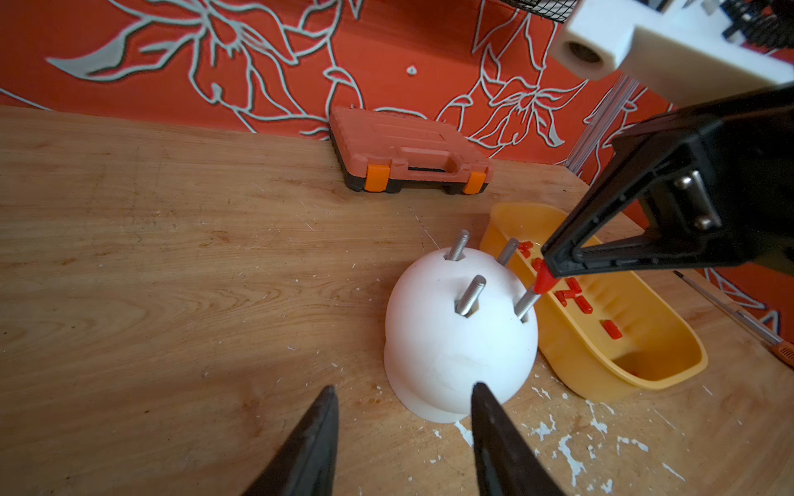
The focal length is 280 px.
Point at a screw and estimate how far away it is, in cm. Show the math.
Pixel: (475, 288)
Opposite edges: (458, 313), (482, 277)
Size in pixels = √((482 − 458)² + (313 − 277)²) = 43 px
Real size ≈ 2.7 cm
Distance = focal length × real size / size in pixels = 280 × 2.7 / 43 = 17.6 cm
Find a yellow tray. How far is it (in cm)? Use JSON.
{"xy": [605, 367], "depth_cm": 23.9}
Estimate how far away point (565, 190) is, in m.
0.668
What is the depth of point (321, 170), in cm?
44.4
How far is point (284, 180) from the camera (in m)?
0.401
